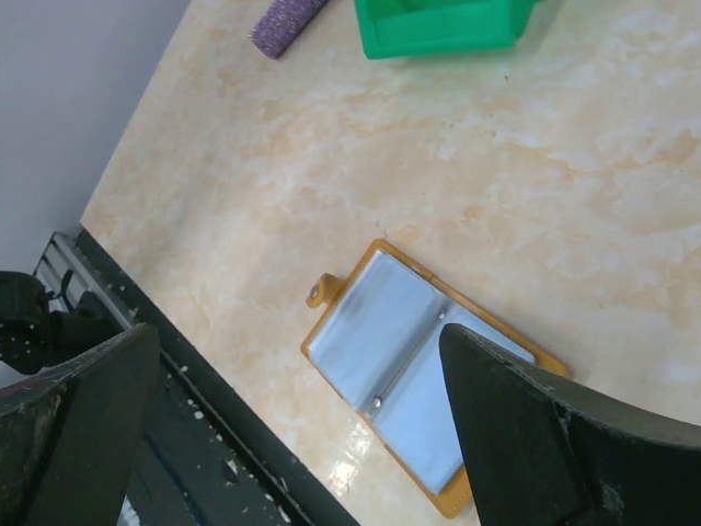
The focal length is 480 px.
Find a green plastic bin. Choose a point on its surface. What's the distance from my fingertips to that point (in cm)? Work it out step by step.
Where the fingertips would meet: at (298, 331), depth ≈ 14.9 cm
Green plastic bin: at (409, 27), depth ≈ 34.2 cm
Forward = object depth − fingertip depth = 34.2 − 14.9 = 19.3 cm
Right of the fingertips ≈ 7.5 cm
Down from the fingertips ≈ -19.3 cm
Total distance = √(forward² + right² + down²) = √(19.3² + 7.5² + (-19.3)²) = 28.3 cm
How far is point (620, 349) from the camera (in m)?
0.237
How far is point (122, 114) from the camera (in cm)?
76.1
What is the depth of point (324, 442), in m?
0.331
